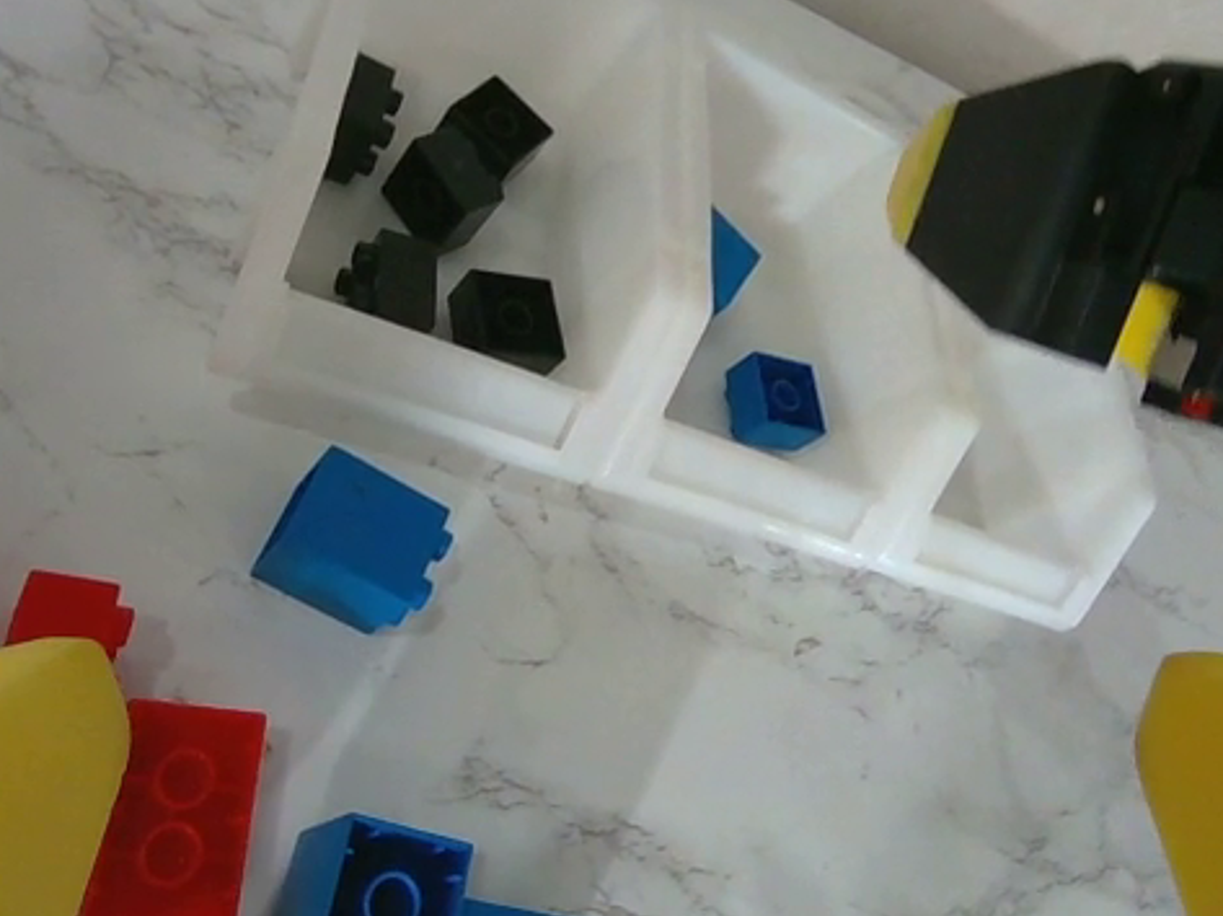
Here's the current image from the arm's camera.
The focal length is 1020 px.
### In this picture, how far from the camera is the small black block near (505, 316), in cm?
I'd estimate 33.7 centimeters.

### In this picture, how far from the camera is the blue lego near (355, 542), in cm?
I'd estimate 26.7 centimeters.

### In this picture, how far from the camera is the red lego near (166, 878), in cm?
I'd estimate 21.9 centimeters.

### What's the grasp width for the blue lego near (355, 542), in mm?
About 44 millimeters, judging by the image.

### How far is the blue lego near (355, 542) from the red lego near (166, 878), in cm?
Looks like 8.7 centimeters.

